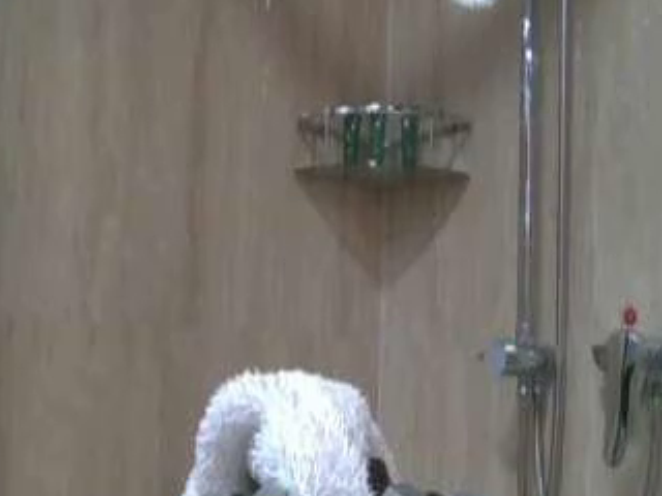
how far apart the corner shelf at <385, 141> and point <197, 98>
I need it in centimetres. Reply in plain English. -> I'd say 33.3 cm.
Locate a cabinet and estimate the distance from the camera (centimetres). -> I can't spot any cabinet.
